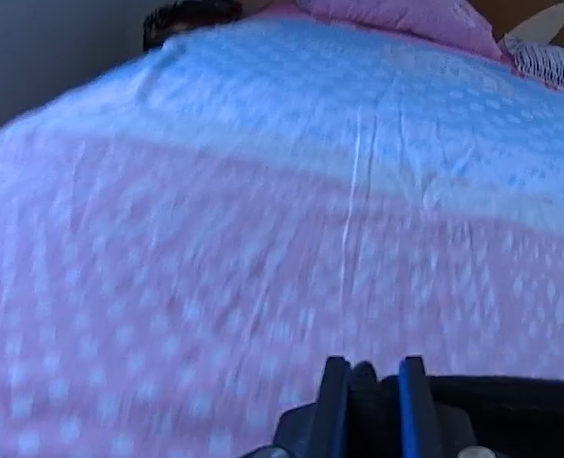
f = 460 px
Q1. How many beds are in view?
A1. There is one bed in view.

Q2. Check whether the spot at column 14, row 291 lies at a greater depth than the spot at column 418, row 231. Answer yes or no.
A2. no

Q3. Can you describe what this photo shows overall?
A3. A bed with a pink and blue patterned sheet fills most of the view, with a pillow at the far end. A dark gripper is visible at the bottom edge, and a plain wall is on the left.

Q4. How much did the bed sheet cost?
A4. I can't tell the price of the bed sheet from a photo.

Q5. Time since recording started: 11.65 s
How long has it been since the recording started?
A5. It has been 11.65 s since the recording started.

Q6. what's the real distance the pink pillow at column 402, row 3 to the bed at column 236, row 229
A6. 119.7 centimeters

